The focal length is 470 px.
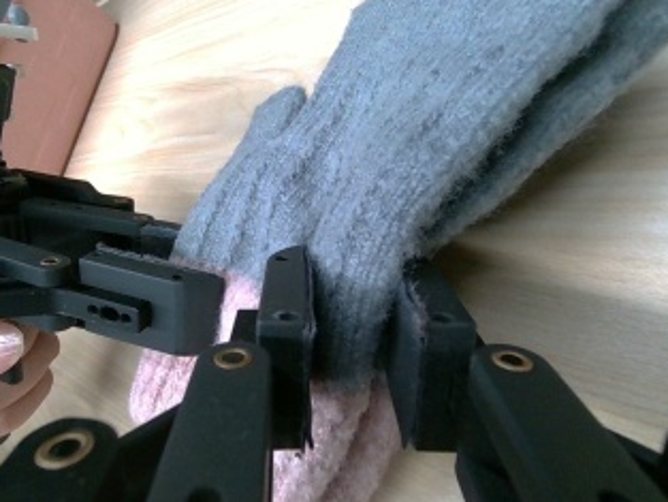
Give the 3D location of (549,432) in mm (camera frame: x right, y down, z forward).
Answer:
(25, 21, 55)

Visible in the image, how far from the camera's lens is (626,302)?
0.10m

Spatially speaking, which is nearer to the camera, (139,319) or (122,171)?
(139,319)

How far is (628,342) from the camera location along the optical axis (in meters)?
0.10

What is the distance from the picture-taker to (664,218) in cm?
10.2

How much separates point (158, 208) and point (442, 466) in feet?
0.63

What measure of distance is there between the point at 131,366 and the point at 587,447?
207 mm

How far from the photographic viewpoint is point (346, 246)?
93mm

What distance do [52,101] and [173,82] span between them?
0.439 feet

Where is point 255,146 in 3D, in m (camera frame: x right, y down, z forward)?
(-0.023, -0.030, 0.132)

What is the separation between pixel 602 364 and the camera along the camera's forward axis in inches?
3.96

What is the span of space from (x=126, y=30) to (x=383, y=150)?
1.175ft

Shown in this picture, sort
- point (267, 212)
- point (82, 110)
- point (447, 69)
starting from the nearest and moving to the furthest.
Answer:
point (447, 69)
point (267, 212)
point (82, 110)

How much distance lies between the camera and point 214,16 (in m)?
0.27

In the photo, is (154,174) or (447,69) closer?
(447,69)

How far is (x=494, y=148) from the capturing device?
9.0cm

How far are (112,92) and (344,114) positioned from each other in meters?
0.30

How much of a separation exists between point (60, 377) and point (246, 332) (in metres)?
0.23

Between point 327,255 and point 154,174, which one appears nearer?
point 327,255

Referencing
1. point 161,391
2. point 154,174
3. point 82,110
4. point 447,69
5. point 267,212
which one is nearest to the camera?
point 447,69

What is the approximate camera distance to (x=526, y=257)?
4.60 inches

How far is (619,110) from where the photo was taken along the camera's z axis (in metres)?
0.11

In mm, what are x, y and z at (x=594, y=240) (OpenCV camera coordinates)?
(58, -2, 109)
